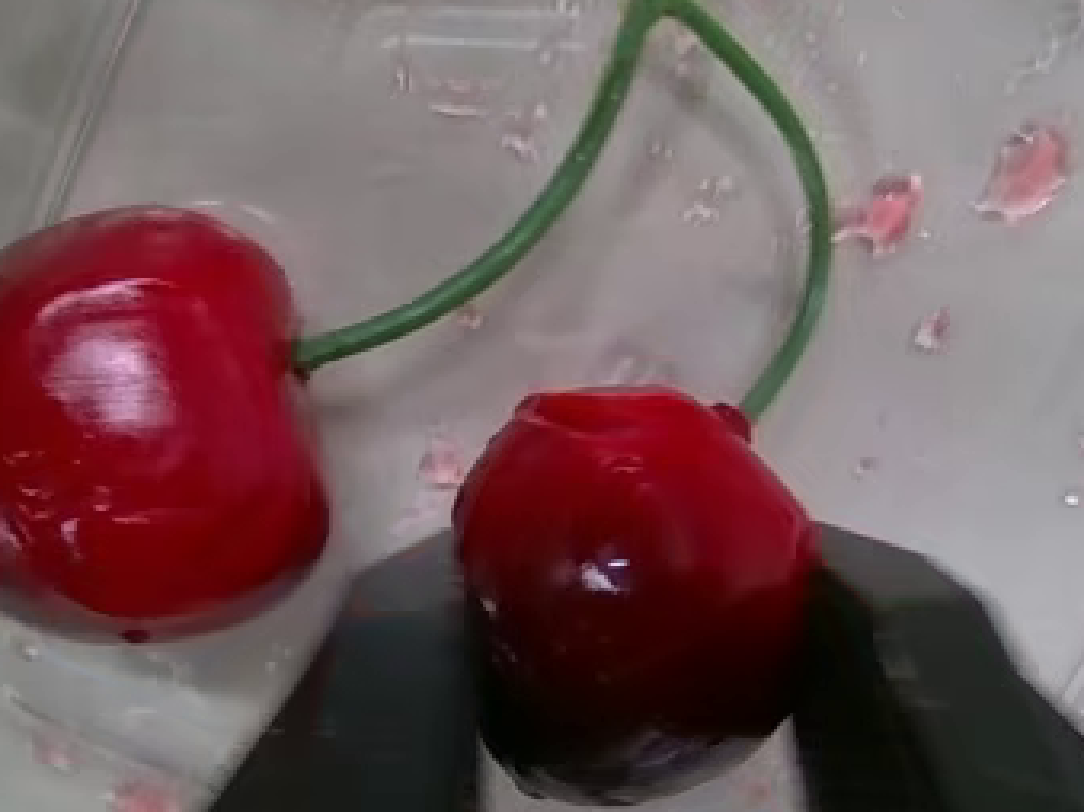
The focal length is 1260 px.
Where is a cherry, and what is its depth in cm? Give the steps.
Position in the image: (107, 458)
Endpoints: (65, 222), (139, 641)
Span in the image = √((139 − 65)² + (641 − 222)²) = 425 px
Actual span ≈ 3.2 cm
Distance = focal length × actual span ÷ span in the image = 1260 × 3.2 ÷ 425 = 9.5 cm
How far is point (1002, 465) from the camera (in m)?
0.108
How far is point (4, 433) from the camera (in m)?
0.088
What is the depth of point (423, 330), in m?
0.103
